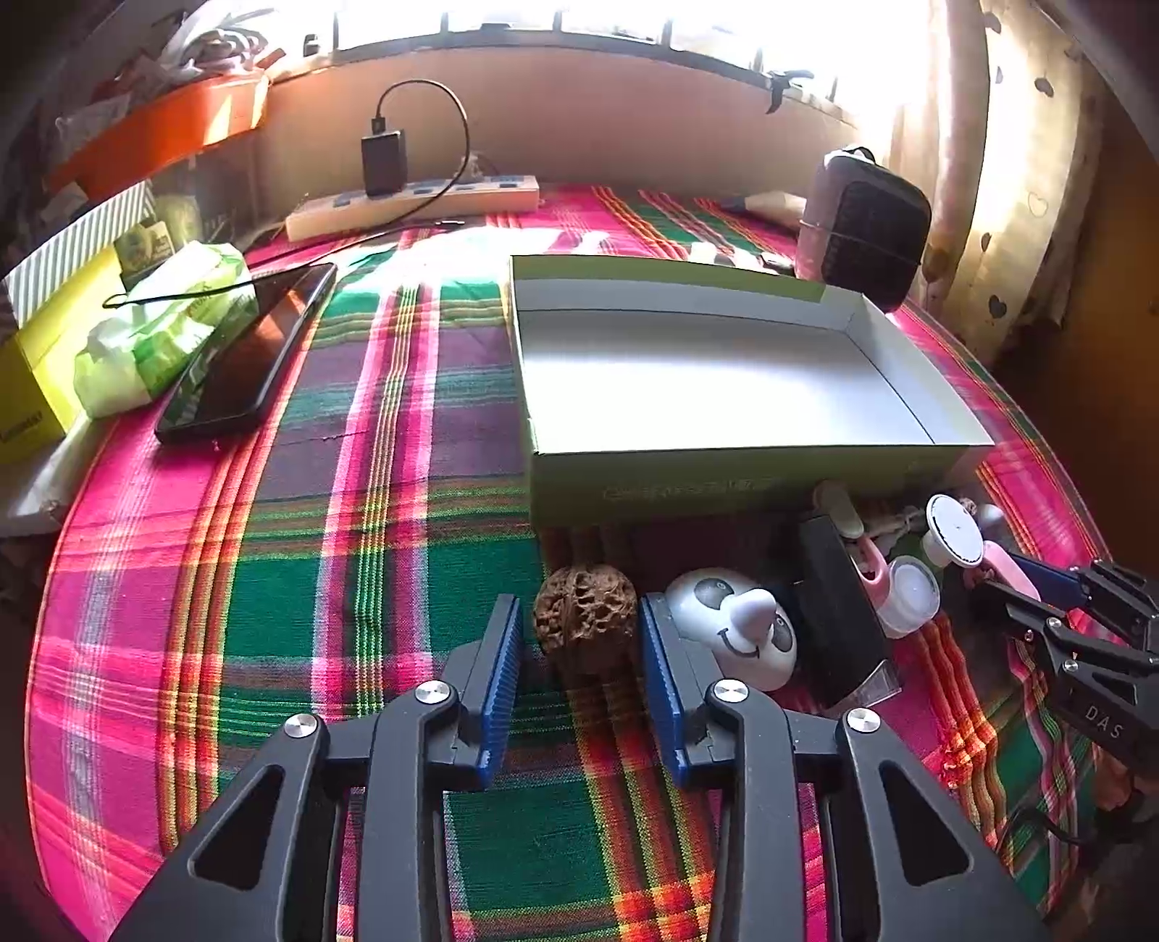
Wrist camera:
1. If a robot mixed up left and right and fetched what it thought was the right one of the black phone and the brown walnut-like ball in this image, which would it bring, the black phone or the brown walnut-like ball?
the black phone
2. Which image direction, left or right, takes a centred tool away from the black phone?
right
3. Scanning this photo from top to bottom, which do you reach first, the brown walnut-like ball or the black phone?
the black phone
